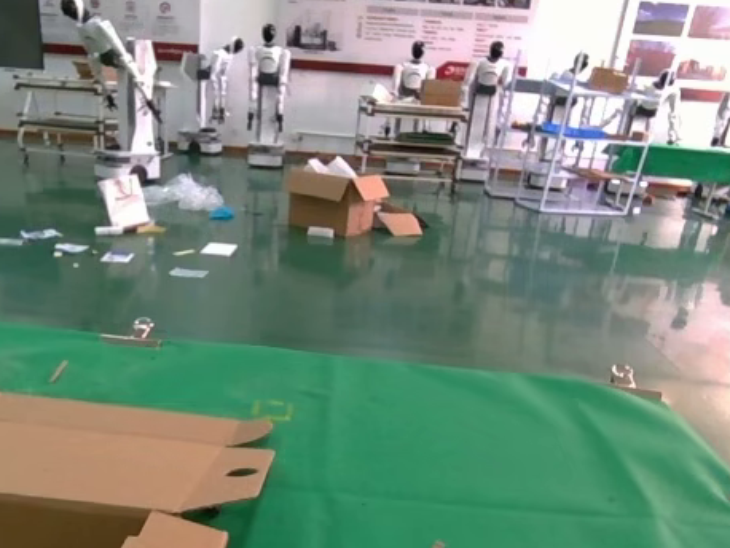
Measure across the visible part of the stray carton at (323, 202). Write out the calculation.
Real size: about 57.8 cm
Edges: (289, 199), (374, 207)
Apparent size = sqrt((374 - 289)^2 + (207 - 199)^2) = 85 px
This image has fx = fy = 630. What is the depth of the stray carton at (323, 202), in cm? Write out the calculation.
Depth = focal length * real size / apparent size = 630 * 57.8 / 85 = 428.4 cm
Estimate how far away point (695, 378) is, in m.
2.655
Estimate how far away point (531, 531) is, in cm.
48.1
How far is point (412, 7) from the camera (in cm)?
547.8
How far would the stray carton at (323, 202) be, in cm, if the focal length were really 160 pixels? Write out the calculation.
Depth = focal length * real size / apparent size = 160 * 57.8 / 85 = 108.8 cm
